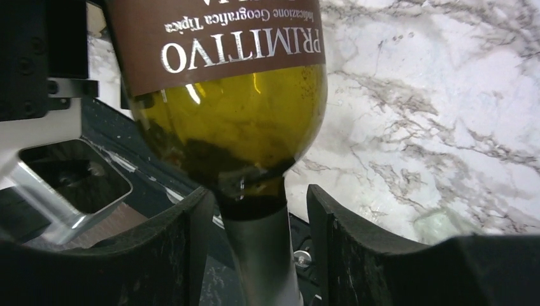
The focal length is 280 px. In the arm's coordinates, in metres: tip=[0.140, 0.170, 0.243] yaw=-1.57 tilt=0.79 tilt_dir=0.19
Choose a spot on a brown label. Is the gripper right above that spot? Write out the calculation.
Brown label: at (190, 41)
Where the gripper would land: (261, 189)
Offset right in the picture: about -0.005 m
Offset up in the picture: about 0.059 m
Picture right, in the arm's axes = (cos(yaw), sin(yaw)) = (cos(-1.57), sin(-1.57)) = (0.001, -1.000)
Picture up, in the arm's axes = (-sin(yaw), cos(yaw)) = (1.000, 0.001)
Move = offset right * picture right + offset up * picture up = -0.005 * (0.001, -1.000) + 0.059 * (1.000, 0.001) = (0.059, 0.005) m
Target = tip + move = (0.140, 0.170) + (0.059, 0.005) = (0.199, 0.175) m
Length of the move = sqrt(0.059^2 + 0.005^2) = 0.059 m
Lined up (within 0.02 m)? 0.059 >= 0.02, so no
